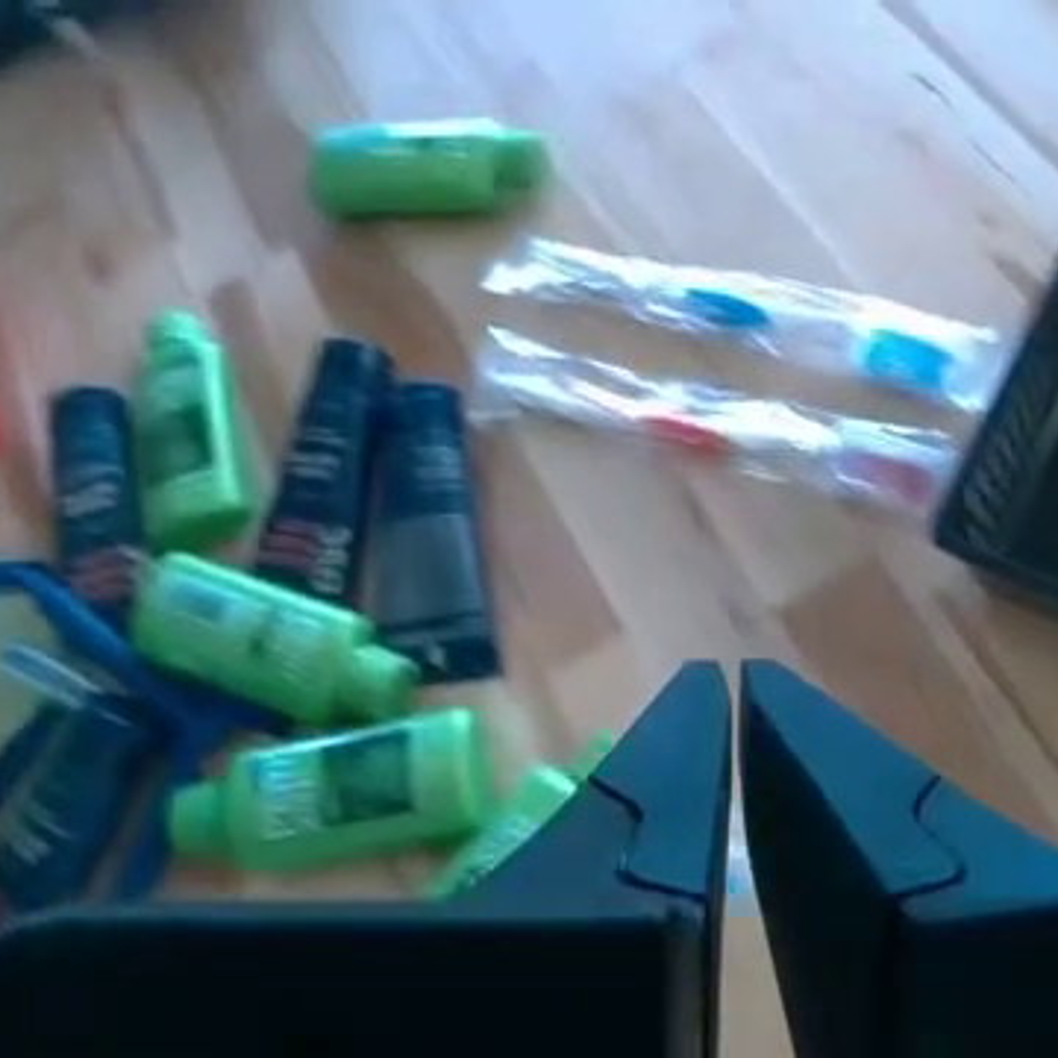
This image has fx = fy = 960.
<question>A vertical partition drawn in the image halfway between the dark blue shave butter tube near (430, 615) and the bright green little bottle near (186, 409) splits the picture in two. Which part holds the bright green little bottle near (186, 409): left or right?</question>
<answer>left</answer>
<question>To move the view from the bright green little bottle near (186, 409) over to the dark blue shave butter tube, should the frame pan right or left?</question>
<answer>right</answer>
